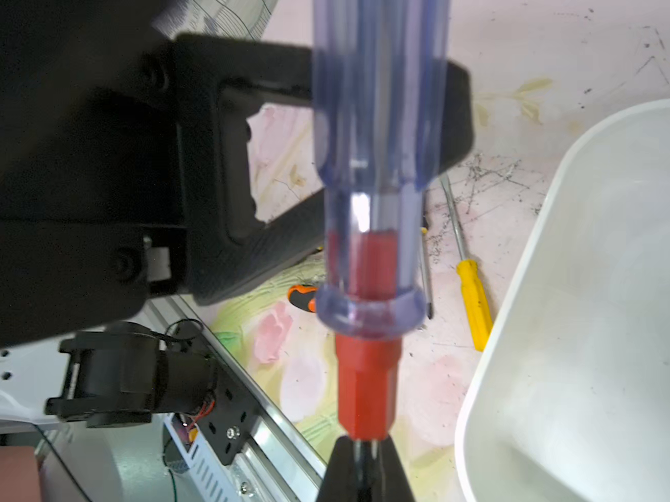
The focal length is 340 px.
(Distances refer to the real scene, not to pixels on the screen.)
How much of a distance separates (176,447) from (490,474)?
384mm

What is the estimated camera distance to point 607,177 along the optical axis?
0.228 metres

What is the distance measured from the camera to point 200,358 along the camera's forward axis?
420 millimetres

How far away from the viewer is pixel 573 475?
0.207m

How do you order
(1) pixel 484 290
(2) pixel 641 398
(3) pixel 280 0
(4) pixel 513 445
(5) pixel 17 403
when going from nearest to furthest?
(2) pixel 641 398 < (4) pixel 513 445 < (1) pixel 484 290 < (5) pixel 17 403 < (3) pixel 280 0

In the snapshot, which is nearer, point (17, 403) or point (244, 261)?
point (244, 261)

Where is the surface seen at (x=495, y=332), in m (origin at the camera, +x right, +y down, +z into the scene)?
(0.097, 0.045, 0.199)

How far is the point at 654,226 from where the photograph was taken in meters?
0.214

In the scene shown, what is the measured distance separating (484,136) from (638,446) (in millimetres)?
244

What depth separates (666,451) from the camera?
184 mm

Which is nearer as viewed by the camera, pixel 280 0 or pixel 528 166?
pixel 528 166

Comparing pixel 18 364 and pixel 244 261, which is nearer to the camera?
pixel 244 261

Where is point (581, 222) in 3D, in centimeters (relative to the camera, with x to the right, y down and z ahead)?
(17.8, -1.9, 23.6)

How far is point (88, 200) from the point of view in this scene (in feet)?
0.257

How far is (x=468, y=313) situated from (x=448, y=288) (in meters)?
0.035

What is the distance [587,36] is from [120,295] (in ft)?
1.230

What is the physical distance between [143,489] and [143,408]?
17.9 centimetres

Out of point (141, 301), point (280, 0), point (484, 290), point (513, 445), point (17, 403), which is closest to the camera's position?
point (141, 301)

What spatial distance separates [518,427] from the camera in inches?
9.11

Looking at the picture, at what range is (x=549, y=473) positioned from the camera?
0.704ft

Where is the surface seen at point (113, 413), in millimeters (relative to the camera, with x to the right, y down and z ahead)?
(-203, 141, 331)

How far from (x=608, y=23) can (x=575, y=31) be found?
0.077ft

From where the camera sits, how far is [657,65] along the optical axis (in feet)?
0.793
